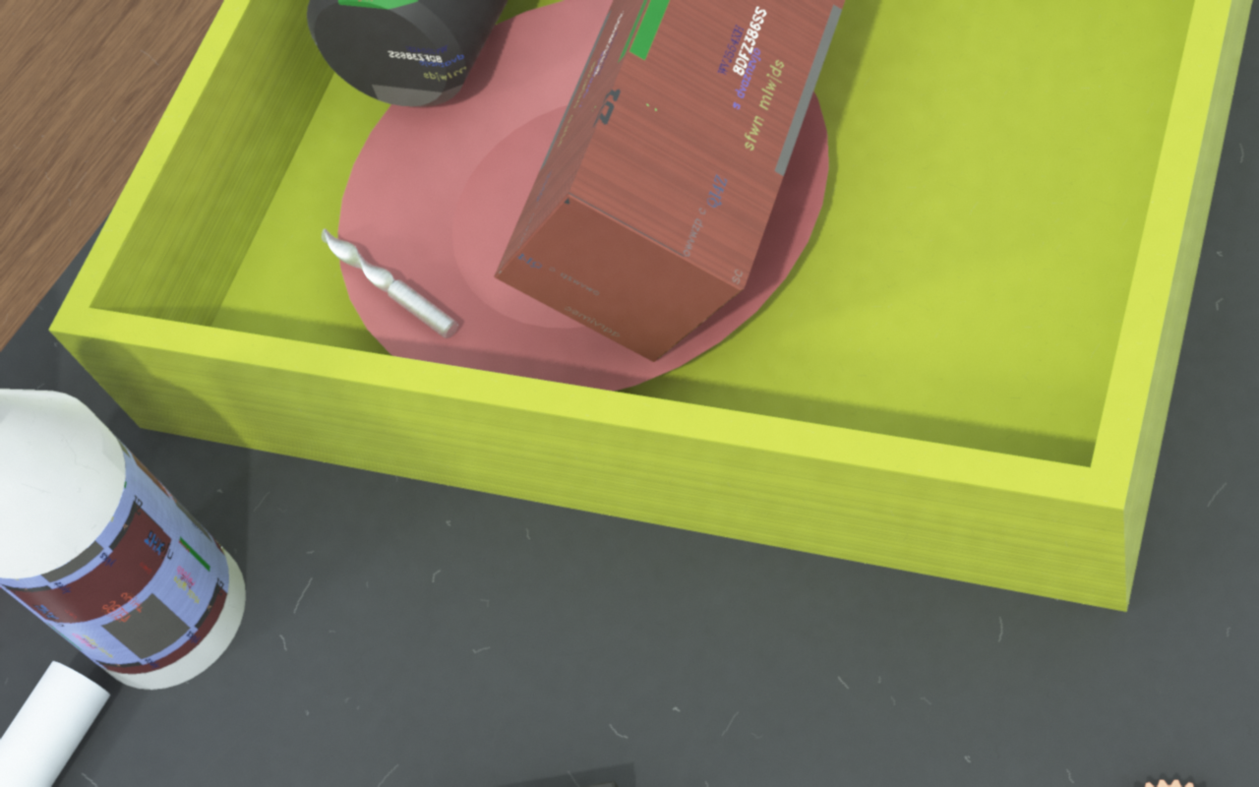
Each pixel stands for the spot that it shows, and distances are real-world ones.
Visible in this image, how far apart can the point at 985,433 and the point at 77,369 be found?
0.385 metres

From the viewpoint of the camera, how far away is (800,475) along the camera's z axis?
23.35 inches

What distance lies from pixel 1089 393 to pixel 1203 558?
7.4cm

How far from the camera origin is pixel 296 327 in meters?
0.752

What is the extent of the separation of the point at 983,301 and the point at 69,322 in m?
0.345

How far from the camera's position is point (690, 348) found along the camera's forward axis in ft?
2.214

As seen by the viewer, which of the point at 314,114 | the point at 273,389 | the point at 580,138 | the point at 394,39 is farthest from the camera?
the point at 314,114

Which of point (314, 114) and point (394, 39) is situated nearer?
point (394, 39)

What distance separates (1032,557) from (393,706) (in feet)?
0.765

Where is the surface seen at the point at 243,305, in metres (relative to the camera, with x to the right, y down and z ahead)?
(-0.163, -0.037, 0.766)

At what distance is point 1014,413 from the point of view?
2.135 ft

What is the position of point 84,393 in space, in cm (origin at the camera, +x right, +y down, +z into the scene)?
(-23.1, 0.0, 76.6)

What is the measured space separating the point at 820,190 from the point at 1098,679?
0.707ft

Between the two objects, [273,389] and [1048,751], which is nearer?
[1048,751]

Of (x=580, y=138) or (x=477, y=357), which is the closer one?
(x=580, y=138)

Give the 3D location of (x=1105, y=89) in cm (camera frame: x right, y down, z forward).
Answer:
(18.8, -12.0, 71.5)

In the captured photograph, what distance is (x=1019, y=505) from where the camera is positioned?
563mm

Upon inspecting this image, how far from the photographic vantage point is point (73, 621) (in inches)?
24.79

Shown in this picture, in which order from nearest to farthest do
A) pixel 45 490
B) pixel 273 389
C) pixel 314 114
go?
pixel 45 490, pixel 273 389, pixel 314 114

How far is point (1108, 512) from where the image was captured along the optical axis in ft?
1.799

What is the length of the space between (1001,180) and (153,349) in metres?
0.330

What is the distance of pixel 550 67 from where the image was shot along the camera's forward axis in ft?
2.555

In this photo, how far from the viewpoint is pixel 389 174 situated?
0.763m
